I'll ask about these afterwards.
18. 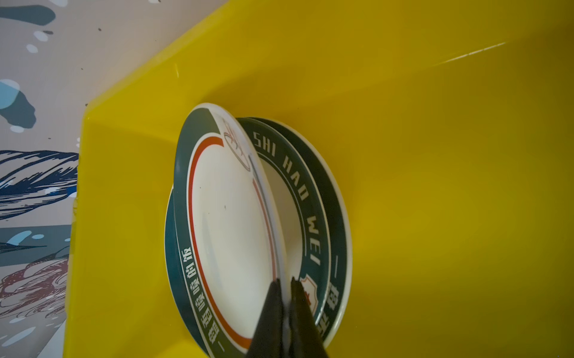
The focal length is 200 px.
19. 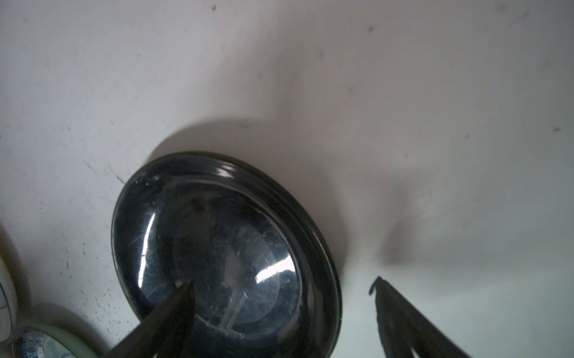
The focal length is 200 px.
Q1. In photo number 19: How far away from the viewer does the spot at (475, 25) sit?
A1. 0.075 m.

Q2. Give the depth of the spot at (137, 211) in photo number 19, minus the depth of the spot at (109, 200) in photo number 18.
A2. -0.059 m.

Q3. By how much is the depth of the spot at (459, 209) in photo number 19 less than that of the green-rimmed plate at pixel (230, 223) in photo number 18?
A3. 0.068 m.

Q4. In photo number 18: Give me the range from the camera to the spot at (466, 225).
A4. 0.118 m.

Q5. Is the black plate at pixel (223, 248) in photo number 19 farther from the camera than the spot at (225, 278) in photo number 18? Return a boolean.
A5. False

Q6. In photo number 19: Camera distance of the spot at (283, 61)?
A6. 0.095 m.

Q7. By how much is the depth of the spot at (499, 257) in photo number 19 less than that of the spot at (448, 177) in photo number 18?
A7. 0.033 m.

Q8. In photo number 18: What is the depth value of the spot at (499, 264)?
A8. 0.110 m.

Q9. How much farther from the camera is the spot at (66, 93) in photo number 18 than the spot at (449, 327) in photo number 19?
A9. 0.066 m.

